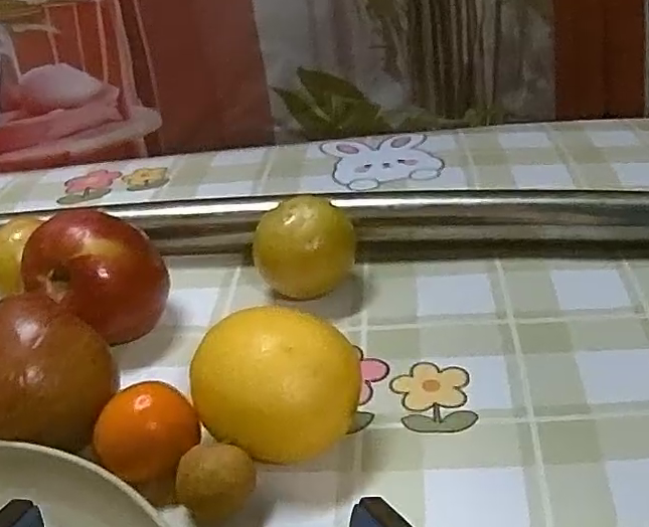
Q1. what depth is the surface at (x=278, y=189) at
A1. 19.0 in

Q2. Is the long metal sword at (x=534, y=217) more remote from the camera than the brown longan at (x=214, y=482)? Yes or no?
A2. yes

Q3. So how far away from us is the dark red apple at (x=36, y=371) in this picture?
A3. 10.3 in

Q4. Is it the surface at (x=283, y=211) or the big yellow fruit at (x=275, y=383) that's farther from the camera?
A4. the surface at (x=283, y=211)

Q5. The surface at (x=97, y=497) vs the surface at (x=225, y=232): is the first one nearer the camera? Yes or no?
A5. yes

Q6. If you measured straight from the dark red apple at (x=36, y=371) to the brown longan at (x=214, y=482) with a ruler, what would you get?
A6. 3.1 in

Q7. nearer the camera? the surface at (x=373, y=457) or the surface at (x=188, y=354)
A7. the surface at (x=373, y=457)

